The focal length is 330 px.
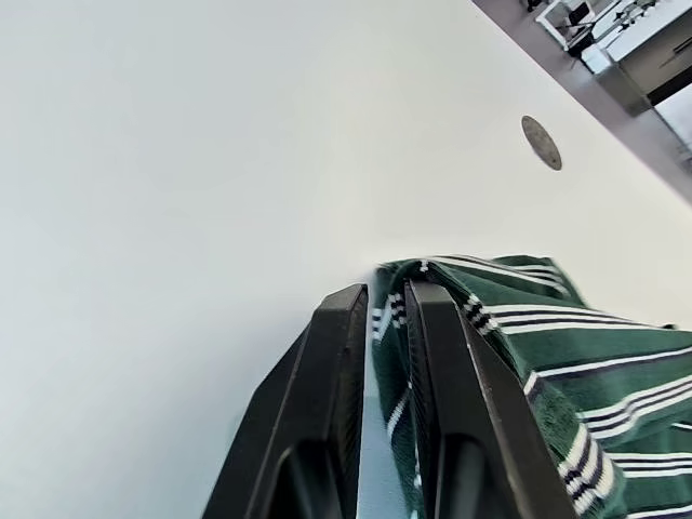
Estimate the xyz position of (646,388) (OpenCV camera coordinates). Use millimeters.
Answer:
(139, 53, 155)

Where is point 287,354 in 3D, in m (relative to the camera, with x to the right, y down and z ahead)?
(-0.014, 0.016, 0.067)

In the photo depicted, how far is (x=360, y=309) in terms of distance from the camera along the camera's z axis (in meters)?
0.08

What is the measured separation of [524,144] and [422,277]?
0.771ft

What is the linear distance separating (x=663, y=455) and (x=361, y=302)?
0.18m

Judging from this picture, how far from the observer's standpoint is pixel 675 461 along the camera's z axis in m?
0.15

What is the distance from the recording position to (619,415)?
0.14 meters

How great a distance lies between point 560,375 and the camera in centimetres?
13.0

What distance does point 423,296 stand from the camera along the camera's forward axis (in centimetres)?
7.9

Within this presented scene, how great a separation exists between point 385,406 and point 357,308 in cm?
3.9

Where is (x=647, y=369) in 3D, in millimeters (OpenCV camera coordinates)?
(144, 45, 161)

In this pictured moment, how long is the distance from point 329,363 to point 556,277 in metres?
0.18

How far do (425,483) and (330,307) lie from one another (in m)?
0.04

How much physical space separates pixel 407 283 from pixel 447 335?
0.03 meters

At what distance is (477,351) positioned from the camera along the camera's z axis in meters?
0.07

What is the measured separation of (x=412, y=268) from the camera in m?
0.11

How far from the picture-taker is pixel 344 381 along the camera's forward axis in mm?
63

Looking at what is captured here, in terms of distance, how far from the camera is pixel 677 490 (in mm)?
147
